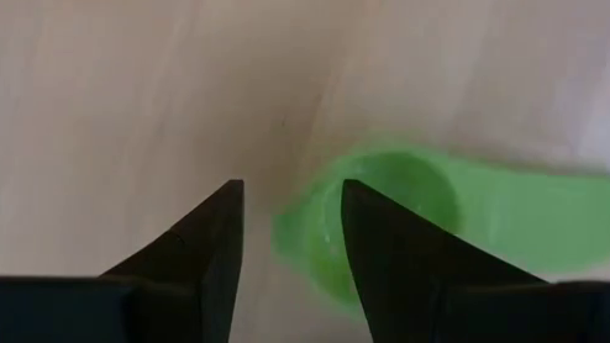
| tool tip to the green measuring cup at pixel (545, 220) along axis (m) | 0.03 |
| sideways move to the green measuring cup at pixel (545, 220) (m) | right by 0.10 |
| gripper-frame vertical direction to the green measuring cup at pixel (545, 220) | down |
